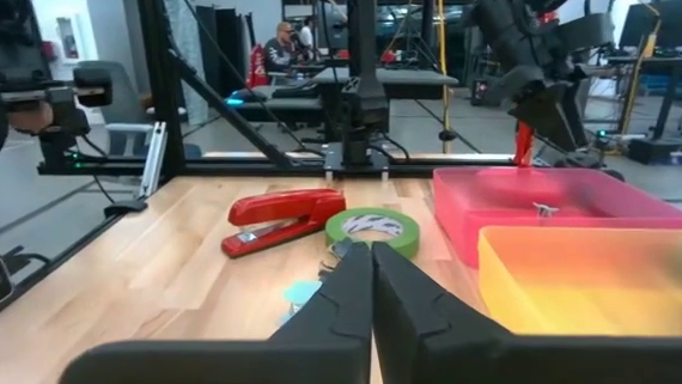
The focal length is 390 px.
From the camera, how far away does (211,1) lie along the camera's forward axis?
5339 mm

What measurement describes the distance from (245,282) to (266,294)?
0.107ft

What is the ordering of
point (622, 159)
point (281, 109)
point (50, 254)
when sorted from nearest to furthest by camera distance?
point (50, 254)
point (281, 109)
point (622, 159)

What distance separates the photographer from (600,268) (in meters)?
0.412

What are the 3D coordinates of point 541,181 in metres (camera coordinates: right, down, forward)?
(0.317, -0.017, 0.616)

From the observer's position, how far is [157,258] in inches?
18.39

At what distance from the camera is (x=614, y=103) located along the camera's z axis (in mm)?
4939

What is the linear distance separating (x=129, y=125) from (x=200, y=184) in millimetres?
1687

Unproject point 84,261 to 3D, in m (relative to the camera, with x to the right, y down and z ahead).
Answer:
(-0.312, 0.084, 0.460)

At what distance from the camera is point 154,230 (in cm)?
53.7

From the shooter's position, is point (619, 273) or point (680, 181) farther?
point (680, 181)

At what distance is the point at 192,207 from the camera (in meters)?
0.616

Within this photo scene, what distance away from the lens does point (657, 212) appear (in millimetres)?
472

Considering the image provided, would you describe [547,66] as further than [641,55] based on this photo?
No

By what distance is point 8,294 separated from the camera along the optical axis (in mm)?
375

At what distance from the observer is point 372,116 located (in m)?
0.716

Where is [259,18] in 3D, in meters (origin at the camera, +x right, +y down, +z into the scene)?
(-1.138, -2.400, 5.320)

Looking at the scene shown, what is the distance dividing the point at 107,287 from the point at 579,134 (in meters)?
0.554

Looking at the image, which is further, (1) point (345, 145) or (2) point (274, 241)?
(1) point (345, 145)

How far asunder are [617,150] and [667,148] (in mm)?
392

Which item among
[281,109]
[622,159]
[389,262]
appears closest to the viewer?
[389,262]

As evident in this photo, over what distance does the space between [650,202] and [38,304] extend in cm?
70.4

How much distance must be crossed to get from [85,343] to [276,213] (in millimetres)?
241
